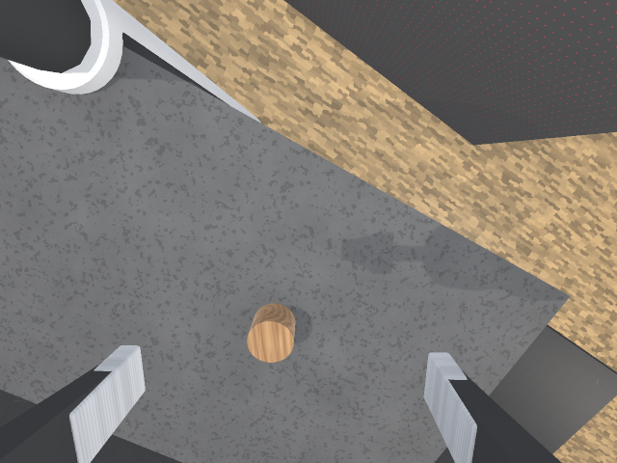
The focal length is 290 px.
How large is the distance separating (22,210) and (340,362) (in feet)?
1.141

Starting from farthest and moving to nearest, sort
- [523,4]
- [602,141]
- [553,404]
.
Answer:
[602,141] → [523,4] → [553,404]

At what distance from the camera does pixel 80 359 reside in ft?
1.034

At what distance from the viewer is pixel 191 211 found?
0.277 meters

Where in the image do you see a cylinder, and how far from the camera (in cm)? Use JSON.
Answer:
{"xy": [272, 333], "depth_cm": 26.8}

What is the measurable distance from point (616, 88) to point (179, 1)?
3.589ft

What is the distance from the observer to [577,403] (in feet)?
1.076

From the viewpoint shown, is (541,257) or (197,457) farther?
(541,257)

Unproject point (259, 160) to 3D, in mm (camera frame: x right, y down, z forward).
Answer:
(-44, -64, 265)

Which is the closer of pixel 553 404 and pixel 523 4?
pixel 553 404

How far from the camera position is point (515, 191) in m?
1.035

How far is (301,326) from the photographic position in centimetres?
30.5

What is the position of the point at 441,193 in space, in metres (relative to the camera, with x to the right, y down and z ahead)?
(0.471, -0.135, 1.037)

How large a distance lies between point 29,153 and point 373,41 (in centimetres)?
80.6

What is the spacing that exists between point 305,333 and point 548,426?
0.304 metres

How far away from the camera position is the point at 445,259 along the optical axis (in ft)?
0.944

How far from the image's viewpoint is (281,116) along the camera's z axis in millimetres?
976

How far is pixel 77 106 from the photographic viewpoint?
0.255m
